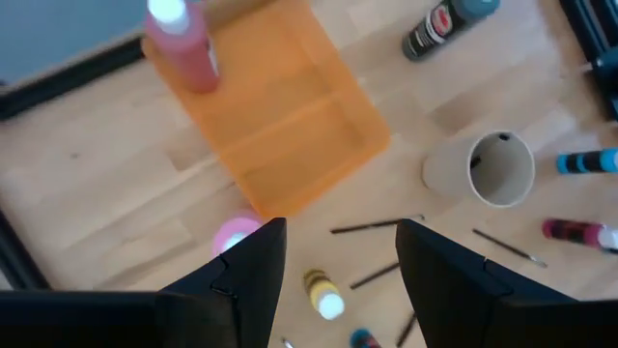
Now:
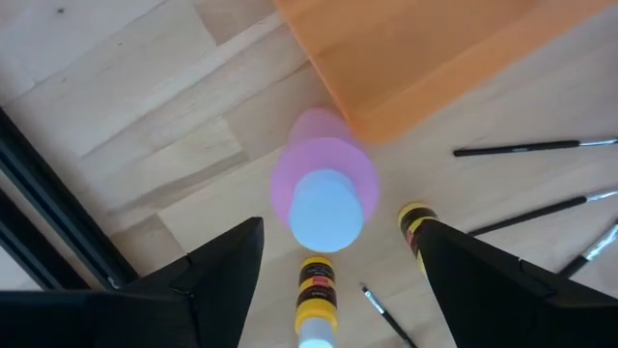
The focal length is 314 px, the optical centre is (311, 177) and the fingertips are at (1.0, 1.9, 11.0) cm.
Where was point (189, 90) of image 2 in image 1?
[155, 200]
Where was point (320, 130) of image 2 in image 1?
[244, 220]
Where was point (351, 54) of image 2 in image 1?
[260, 175]
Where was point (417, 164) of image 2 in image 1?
[311, 241]
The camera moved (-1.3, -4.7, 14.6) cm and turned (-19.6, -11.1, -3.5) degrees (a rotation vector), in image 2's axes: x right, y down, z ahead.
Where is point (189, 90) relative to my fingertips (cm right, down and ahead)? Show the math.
In image 1: (155, 200)
Lens distortion: small
With the camera's turn undone = (155, 200) rotated by (19.6, 11.1, 3.5) degrees = (223, 85)
Disparity in x = 223 - 189 = 34 px
Pixels from centre = 223 - 311 = -88 px
Depth = (focal length · move right - pixels from centre · move ahead) / disparity = (314 · (-1.3) - (-88) · 14.6) / 34 = (-408.2 - (-1284.8)) / 34 = 876.6 / 34 = 25.8 cm
Right of the camera = (x - centre x) · depth / focal length = (189 - 311) · 25.8 / 314 = -10.0 cm
Down from the camera = (y - centre y) · depth / focal length = (90 - 177) · 25.8 / 314 = -7.1 cm
From the fingertips = (right, down, depth) - fingertips = (-10.0, -7.1, 25.8) - (1.0, 1.9, 11.0) = (-11.0, -9.0, 14.8) cm
Between the fingers? no
